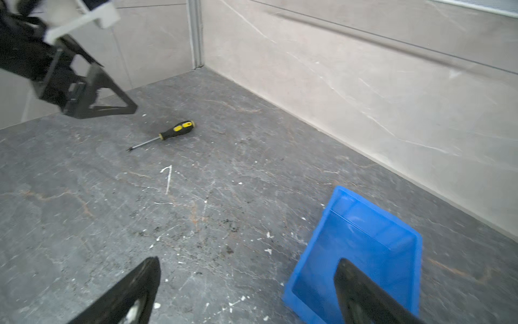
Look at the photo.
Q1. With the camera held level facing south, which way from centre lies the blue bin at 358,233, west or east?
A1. West

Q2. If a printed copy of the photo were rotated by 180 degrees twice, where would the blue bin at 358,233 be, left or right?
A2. Right

